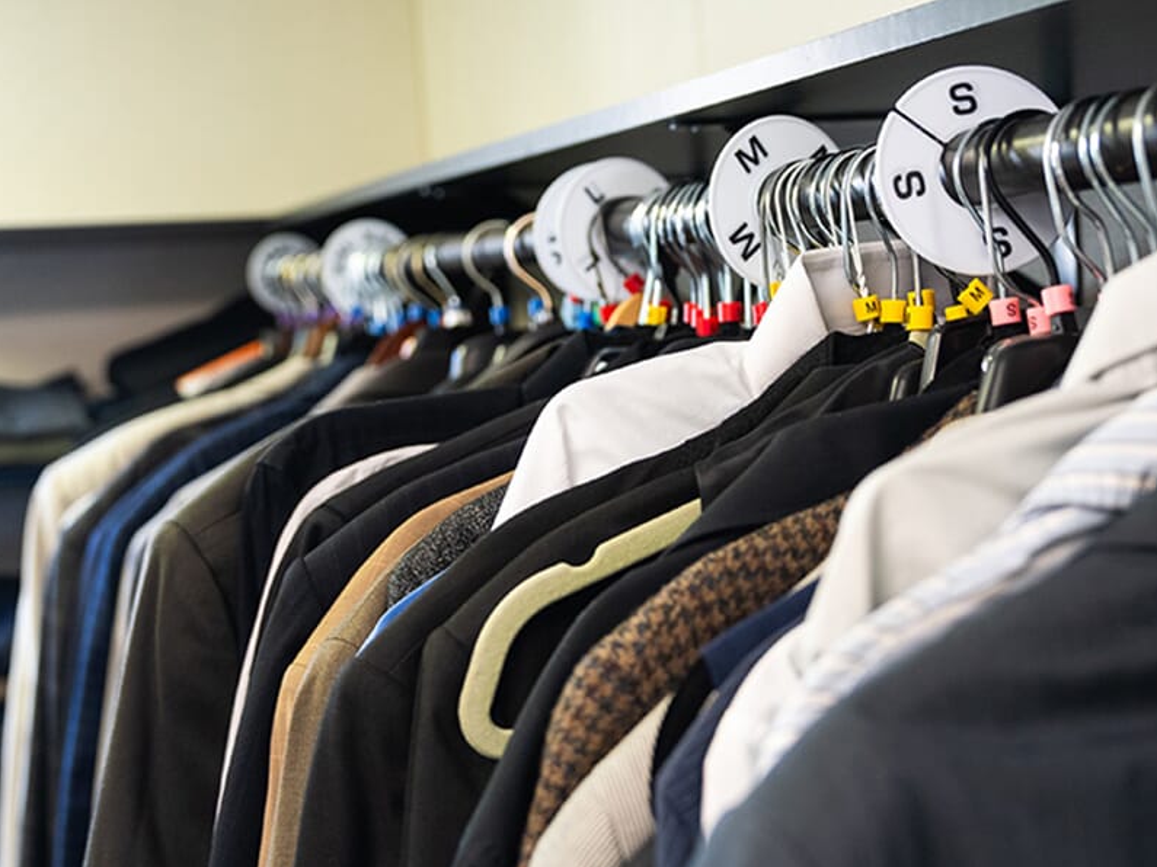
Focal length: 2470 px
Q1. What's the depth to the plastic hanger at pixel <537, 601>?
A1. 50.1 in

